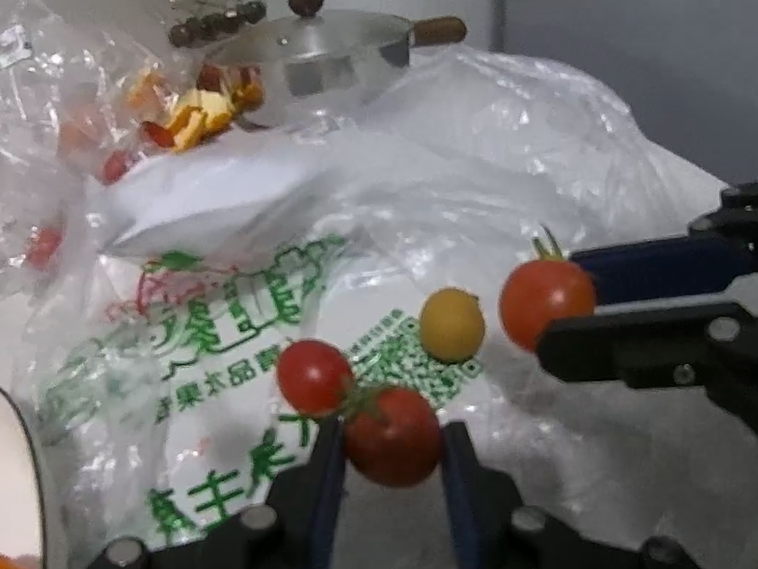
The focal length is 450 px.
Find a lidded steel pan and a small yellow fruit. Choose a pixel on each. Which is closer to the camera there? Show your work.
Lidded steel pan: at (334, 47), depth: about 28.7 cm
Small yellow fruit: at (451, 324), depth: about 15.5 cm
Depths: 15.5 < 28.7
Answer: small yellow fruit
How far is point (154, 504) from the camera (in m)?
0.134
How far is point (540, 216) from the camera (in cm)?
18.4
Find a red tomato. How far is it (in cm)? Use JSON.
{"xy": [392, 445], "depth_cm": 10.7}
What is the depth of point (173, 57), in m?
0.338
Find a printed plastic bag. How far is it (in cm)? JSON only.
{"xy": [217, 362], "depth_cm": 17.6}
